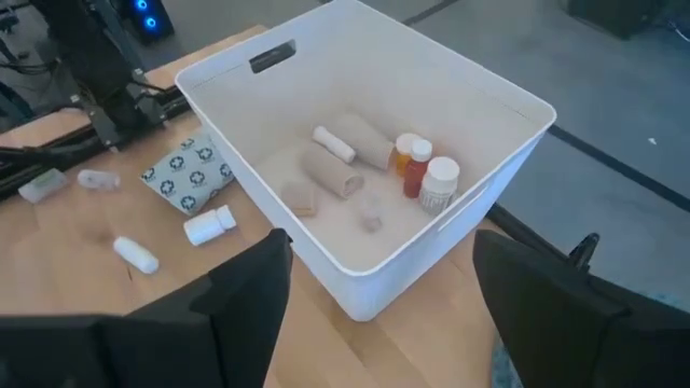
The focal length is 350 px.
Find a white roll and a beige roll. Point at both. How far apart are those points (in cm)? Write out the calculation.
White roll: at (325, 138), depth ≈ 60.3 cm
Beige roll: at (325, 167), depth ≈ 57.5 cm
Offset in the image plane ≈ 5.2 cm
Depth offset = 60.3 - 57.5 = 2.8 cm
Straight-line distance = √(offset in the image plane² + depth offset²) = √(5.2² + 2.8²) = 5.9 cm
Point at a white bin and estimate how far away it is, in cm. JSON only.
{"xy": [370, 69], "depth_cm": 60.0}
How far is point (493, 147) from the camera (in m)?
0.47
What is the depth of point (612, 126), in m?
1.78
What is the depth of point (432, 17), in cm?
244.6
